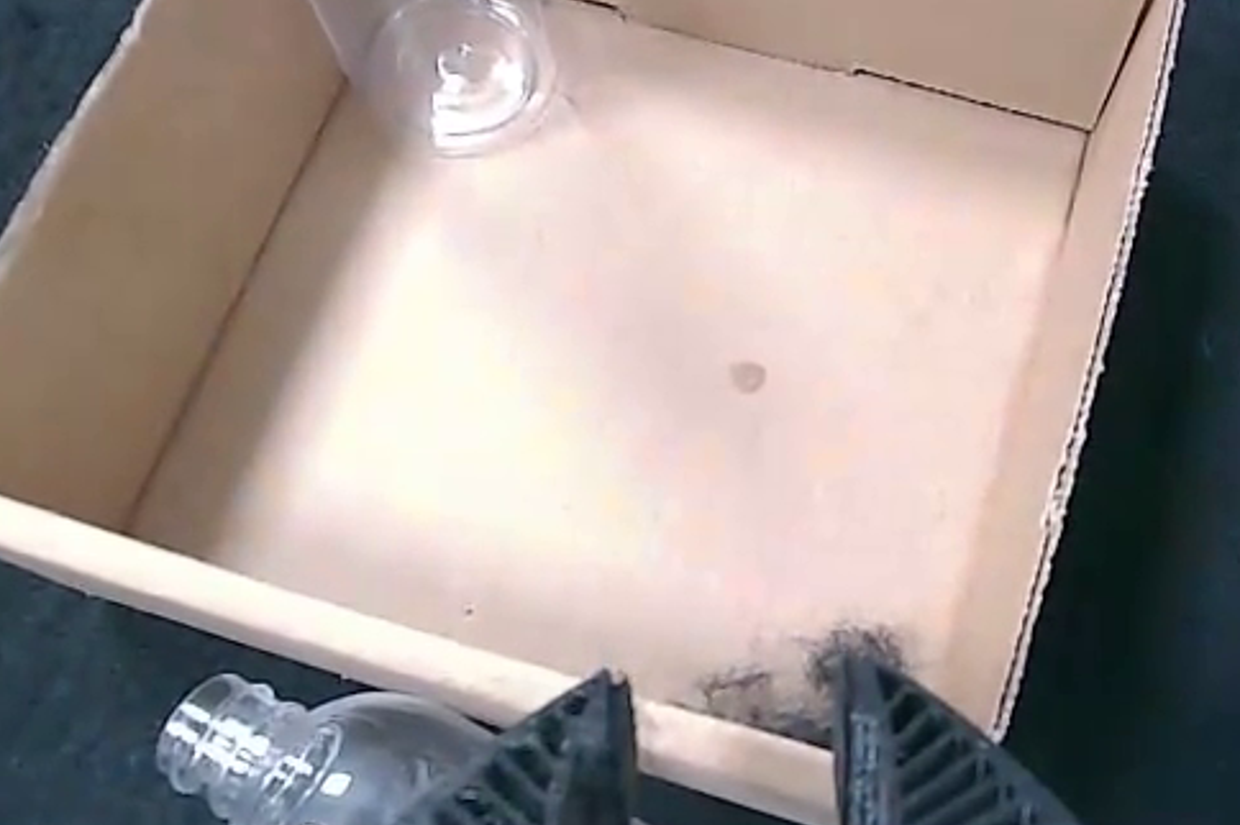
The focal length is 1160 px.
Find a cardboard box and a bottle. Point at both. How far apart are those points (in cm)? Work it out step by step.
Cardboard box: pixel (695, 385), depth ~ 21.9 cm
Bottle: pixel (439, 39), depth ~ 23.8 cm
Gap in the image plane ~ 9.0 cm
Depth gap = 23.8 - 21.9 = 1.9 cm
Straight-line distance = sqrt(gap in the image plane**2 + depth gap**2) = sqrt(9.0**2 + 1.9**2) = 9.2 cm
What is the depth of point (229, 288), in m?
0.223
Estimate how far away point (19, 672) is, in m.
0.207
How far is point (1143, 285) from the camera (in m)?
0.224
